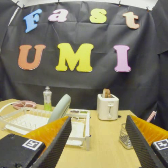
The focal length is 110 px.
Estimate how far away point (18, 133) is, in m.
0.286
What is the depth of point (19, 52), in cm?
90.1
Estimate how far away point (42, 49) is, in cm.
94.4
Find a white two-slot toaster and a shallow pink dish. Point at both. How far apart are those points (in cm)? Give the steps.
White two-slot toaster: pixel (107, 106), depth ~ 64.8 cm
Shallow pink dish: pixel (24, 104), depth ~ 70.2 cm
Offset across the image ~ 66.2 cm
Depth offset = 70.2 - 64.8 = 5.4 cm
Distance = sqrt(offset across the image**2 + depth offset**2) = sqrt(66.2**2 + 5.4**2) = 66.4 cm
